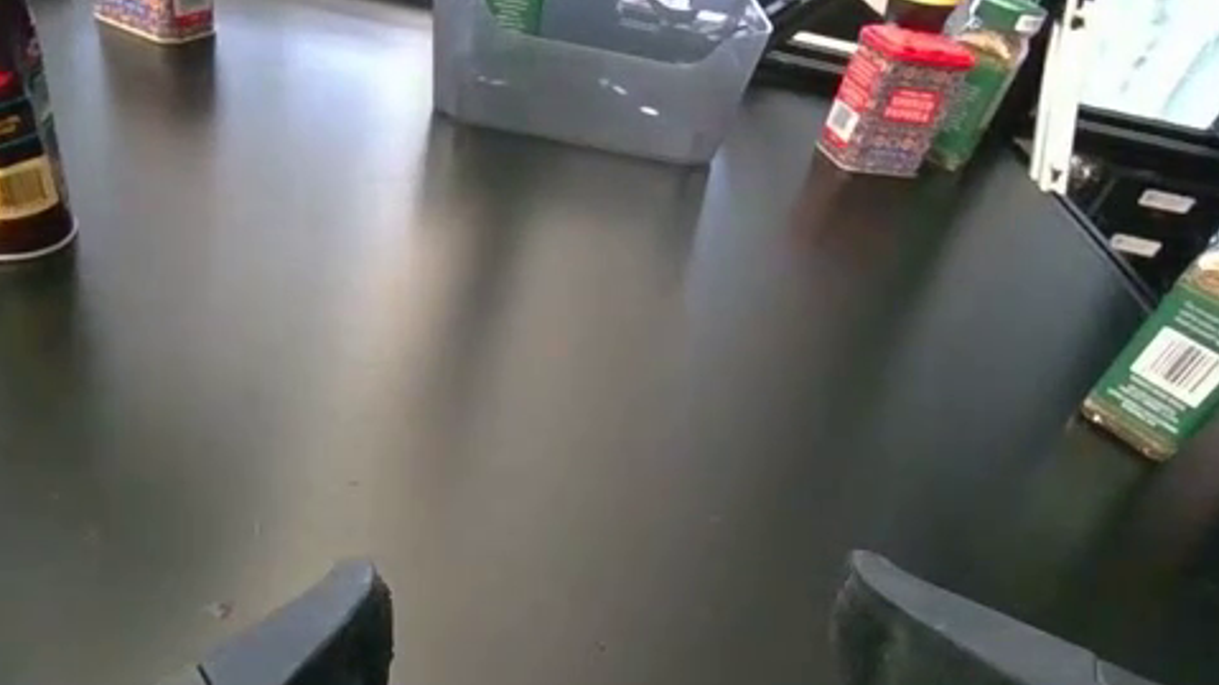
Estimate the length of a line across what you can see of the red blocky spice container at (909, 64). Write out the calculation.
Actual size ≈ 8.1 cm
Opposite edges: (844, 81), (940, 122)
Size in the image = √((940 − 844)² + (122 − 81)²) = 104 px
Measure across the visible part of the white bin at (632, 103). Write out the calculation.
Actual size ≈ 20.8 cm
Opposite edges: (436, 77), (749, 77)
Size in the image = 749 − 436 = 313 px
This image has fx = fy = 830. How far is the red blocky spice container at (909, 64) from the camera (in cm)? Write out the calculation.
Depth = focal length × actual size ÷ size in the image = 830 × 8.1 ÷ 104 = 64.6 cm
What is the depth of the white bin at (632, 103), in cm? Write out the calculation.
Depth = focal length × actual size ÷ size in the image = 830 × 20.8 ÷ 313 = 55.2 cm
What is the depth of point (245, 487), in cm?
29.9
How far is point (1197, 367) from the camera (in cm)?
38.5
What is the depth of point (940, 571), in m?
0.331
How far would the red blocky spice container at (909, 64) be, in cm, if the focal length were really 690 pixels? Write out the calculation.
Depth = focal length × actual size ÷ size in the image = 690 × 8.1 ÷ 104 = 53.7 cm
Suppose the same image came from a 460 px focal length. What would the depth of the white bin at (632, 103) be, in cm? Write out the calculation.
Depth = focal length × actual size ÷ size in the image = 460 × 20.8 ÷ 313 = 30.6 cm
